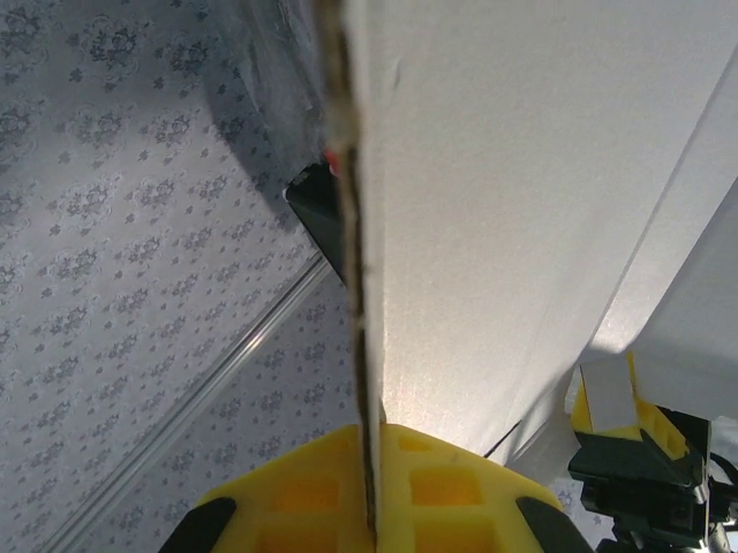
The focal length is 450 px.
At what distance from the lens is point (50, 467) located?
707mm

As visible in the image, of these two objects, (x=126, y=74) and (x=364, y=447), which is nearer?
(x=364, y=447)

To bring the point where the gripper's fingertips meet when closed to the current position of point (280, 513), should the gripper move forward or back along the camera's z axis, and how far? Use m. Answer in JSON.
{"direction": "back", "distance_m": 0.031}

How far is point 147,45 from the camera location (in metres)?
0.47

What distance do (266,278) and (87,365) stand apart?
0.35 meters

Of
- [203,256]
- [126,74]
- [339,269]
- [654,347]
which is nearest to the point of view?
[654,347]

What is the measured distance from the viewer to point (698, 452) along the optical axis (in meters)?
0.23

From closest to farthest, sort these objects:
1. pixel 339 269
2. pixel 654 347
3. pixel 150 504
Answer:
pixel 654 347 → pixel 339 269 → pixel 150 504

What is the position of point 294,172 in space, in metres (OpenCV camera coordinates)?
(-0.113, -0.156, 0.671)

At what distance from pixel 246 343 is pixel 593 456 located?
806 millimetres

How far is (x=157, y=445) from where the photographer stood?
2.885 ft

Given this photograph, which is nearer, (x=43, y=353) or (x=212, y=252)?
(x=43, y=353)

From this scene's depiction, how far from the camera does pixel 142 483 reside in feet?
2.84

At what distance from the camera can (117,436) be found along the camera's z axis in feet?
2.62

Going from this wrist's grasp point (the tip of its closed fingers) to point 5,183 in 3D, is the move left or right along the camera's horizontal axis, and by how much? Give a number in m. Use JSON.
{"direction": "left", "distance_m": 0.361}

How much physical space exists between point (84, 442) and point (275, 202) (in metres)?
0.51

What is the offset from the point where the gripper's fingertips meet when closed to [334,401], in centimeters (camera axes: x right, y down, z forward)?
(-7.1, 21.0, 79.5)

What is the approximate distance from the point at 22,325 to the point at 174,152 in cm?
27.8

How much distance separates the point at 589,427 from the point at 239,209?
62.3cm

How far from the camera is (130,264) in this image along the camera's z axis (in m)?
0.61

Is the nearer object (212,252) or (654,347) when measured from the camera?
(654,347)

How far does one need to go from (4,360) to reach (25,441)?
17.4cm

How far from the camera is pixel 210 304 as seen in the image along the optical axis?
0.80 m

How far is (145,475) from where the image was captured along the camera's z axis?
2.859 ft

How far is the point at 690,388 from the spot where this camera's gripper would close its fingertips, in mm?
194

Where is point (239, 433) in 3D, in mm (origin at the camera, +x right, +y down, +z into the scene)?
(-259, 310, 885)

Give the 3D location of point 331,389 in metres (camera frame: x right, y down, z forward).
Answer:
(-0.078, 0.226, 0.899)
